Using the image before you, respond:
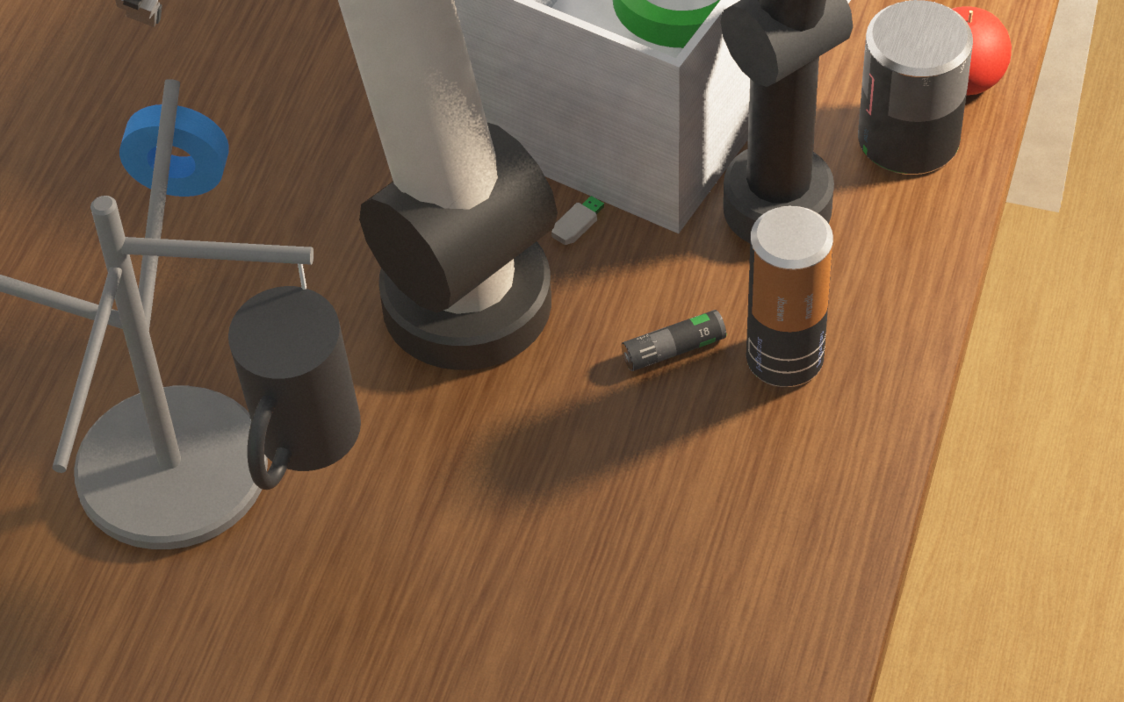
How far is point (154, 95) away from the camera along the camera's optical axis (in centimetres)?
197.5

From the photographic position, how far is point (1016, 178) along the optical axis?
2.75 metres

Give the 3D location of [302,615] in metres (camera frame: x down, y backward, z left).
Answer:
(0.170, -1.690, 0.166)

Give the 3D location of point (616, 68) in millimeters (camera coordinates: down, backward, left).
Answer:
(-191, -1777, -37)

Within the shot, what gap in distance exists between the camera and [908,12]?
184.8 cm

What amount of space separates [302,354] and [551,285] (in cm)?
32.7

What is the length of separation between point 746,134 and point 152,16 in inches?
17.17

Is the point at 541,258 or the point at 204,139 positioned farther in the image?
the point at 541,258

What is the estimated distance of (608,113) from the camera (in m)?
1.82

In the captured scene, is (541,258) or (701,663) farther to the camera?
(541,258)

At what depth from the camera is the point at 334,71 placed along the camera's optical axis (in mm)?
1984

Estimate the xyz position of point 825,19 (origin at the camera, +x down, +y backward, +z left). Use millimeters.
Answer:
(-215, -1715, -171)

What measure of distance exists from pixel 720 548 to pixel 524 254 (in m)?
0.26

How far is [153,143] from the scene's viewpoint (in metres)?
1.70

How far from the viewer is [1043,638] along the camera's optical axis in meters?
2.46

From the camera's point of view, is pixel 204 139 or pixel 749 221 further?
pixel 749 221

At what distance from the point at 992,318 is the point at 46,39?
1091 millimetres

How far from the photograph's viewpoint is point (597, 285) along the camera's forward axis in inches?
72.79

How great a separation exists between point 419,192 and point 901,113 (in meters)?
0.36

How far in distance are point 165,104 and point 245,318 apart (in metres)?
0.18

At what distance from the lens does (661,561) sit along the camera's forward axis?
67.20 inches
